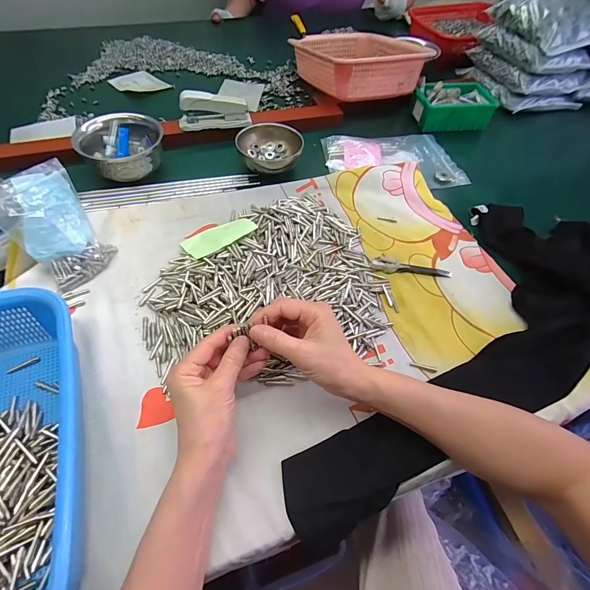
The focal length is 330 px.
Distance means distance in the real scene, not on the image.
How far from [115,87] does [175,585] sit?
851 millimetres

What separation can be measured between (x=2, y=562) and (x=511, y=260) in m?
0.603

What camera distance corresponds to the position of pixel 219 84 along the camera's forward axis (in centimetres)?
71.4

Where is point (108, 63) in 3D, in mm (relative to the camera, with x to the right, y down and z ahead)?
(-419, -519, 750)

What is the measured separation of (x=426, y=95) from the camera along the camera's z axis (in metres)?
0.655

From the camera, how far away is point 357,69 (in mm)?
582

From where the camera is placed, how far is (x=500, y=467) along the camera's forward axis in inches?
10.83

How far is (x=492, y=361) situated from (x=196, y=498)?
0.321 metres

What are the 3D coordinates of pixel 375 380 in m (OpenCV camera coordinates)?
(0.069, 0.074, 0.287)

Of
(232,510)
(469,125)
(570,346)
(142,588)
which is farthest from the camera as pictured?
(469,125)

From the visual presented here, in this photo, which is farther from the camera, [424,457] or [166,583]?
[424,457]

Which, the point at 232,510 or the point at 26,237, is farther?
the point at 26,237

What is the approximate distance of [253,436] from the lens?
0.320 m

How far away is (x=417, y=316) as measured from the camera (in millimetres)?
407

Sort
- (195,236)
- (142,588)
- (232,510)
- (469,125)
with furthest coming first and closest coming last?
(469,125) > (195,236) > (232,510) > (142,588)

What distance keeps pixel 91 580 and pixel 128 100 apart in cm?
78.3

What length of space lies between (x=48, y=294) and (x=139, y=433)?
0.157 m

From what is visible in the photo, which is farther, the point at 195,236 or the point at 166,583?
the point at 195,236

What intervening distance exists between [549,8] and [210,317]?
0.839 m

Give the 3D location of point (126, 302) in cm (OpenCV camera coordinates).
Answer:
(-20.3, 0.9, 40.2)

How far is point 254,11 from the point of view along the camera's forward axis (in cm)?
110.7

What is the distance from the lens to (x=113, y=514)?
0.280 meters

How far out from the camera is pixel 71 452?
0.802ft
